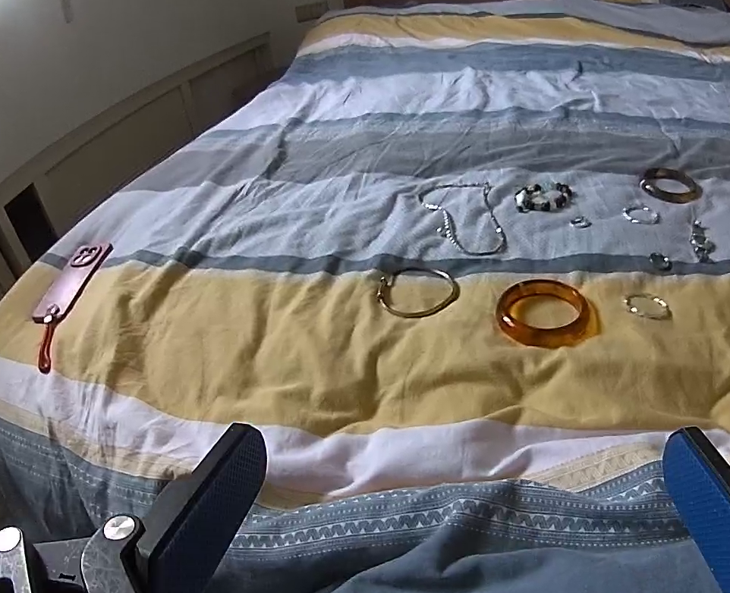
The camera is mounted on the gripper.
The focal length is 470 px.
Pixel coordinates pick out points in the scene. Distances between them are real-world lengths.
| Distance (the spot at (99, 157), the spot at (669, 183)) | 60.1in |
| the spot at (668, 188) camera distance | 18.3in |
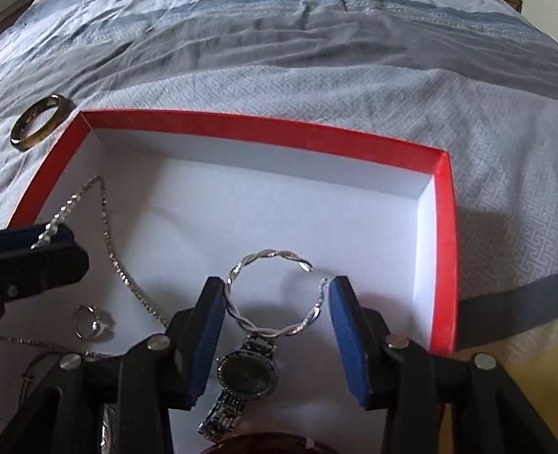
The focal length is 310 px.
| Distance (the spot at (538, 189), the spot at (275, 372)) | 7.3in |
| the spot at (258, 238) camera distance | 5.7in |
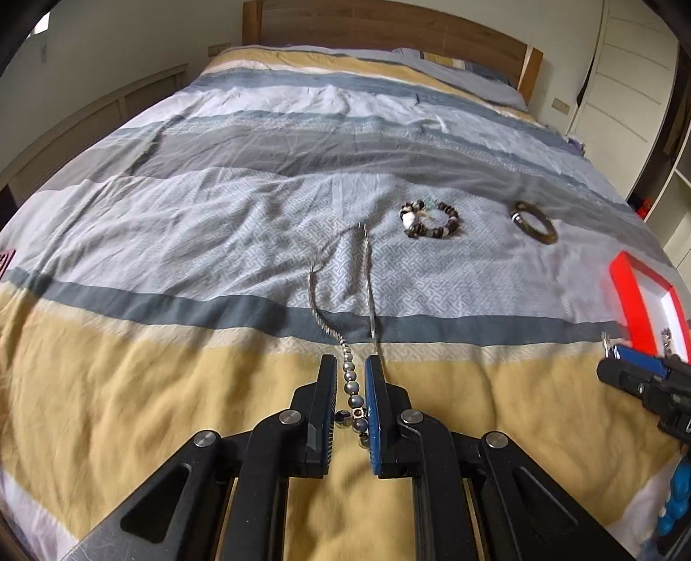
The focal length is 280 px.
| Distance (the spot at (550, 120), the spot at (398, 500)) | 91.6in |
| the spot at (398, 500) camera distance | 4.0in |
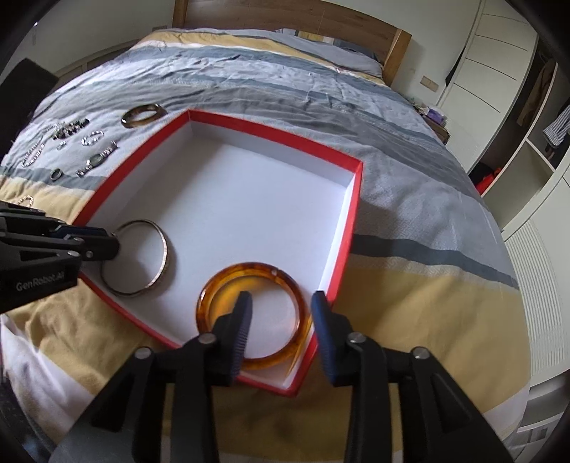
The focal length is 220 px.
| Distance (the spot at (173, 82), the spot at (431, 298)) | 25.1in |
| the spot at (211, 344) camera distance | 2.8in |
